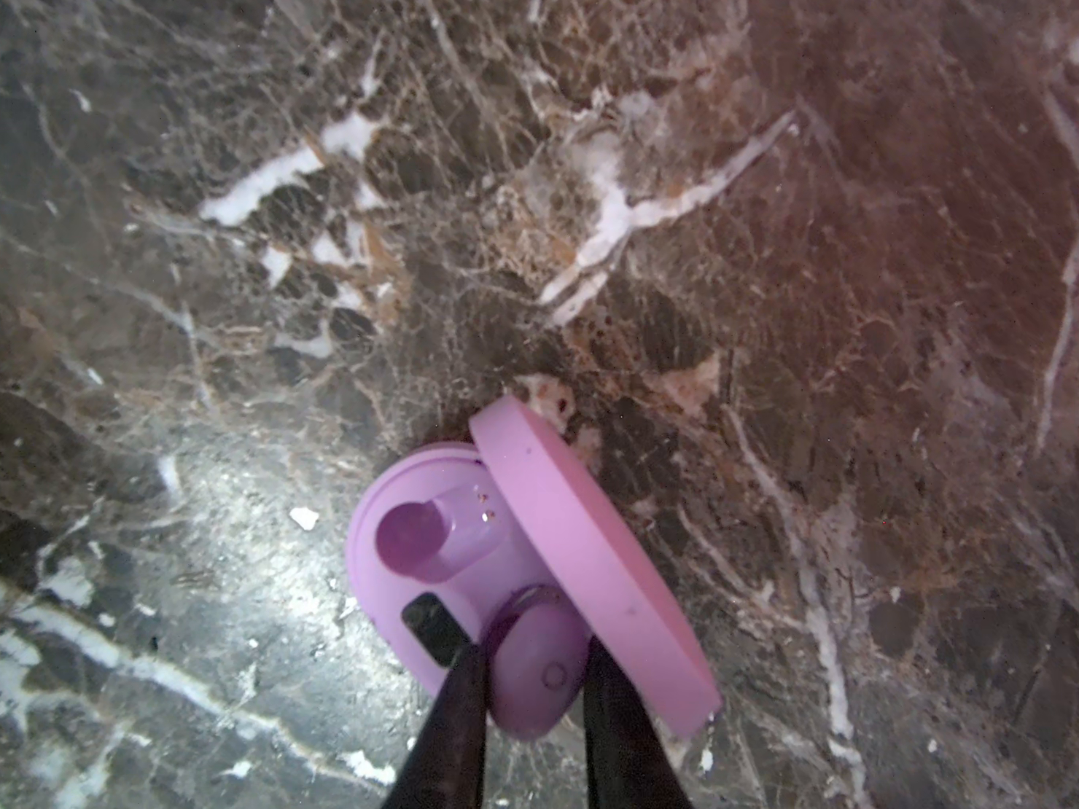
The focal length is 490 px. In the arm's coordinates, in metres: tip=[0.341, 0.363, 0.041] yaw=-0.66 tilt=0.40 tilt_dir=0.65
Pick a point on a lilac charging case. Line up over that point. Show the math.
Lilac charging case: pixel (486, 525)
Where the gripper would land: (526, 669)
Offset right in the image: about -0.007 m
Offset up in the image: about 0.024 m
Image right, in the arm's axes = (cos(yaw), sin(yaw)) = (cos(-0.66), sin(-0.66)) = (0.790, -0.613)
Image up, in the arm's axes = (-sin(yaw), cos(yaw)) = (0.613, 0.790)
Move = offset right * image right + offset up * image up = -0.007 * (0.790, -0.613) + 0.024 * (0.613, 0.790) = (0.009, 0.023) m
Goal = tip + move = (0.341, 0.363) + (0.009, 0.023) = (0.350, 0.386) m
Distance to move = sqrt(0.009^2 + 0.023^2) = 0.025 m
Lined up before the move (within 0.02 m)? 0.025 >= 0.02, so no
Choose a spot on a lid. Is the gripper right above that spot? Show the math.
Lid: pixel (583, 540)
Where the gripper would land: (526, 669)
Offset right in the image: about 0.004 m
Offset up in the image: about 0.034 m
Image right, in the arm's axes = (cos(yaw), sin(yaw)) = (cos(-0.66), sin(-0.66)) = (0.790, -0.613)
Image up, in the arm's axes = (-sin(yaw), cos(yaw)) = (0.613, 0.790)
Move = offset right * image right + offset up * image up = 0.004 * (0.790, -0.613) + 0.034 * (0.613, 0.790) = (0.024, 0.024) m
Goal = tip + move = (0.341, 0.363) + (0.024, 0.024) = (0.365, 0.387) m
Distance to move = sqrt(0.024^2 + 0.024^2) = 0.034 m
Lined up (within 0.02 m)? 0.034 >= 0.02, so no
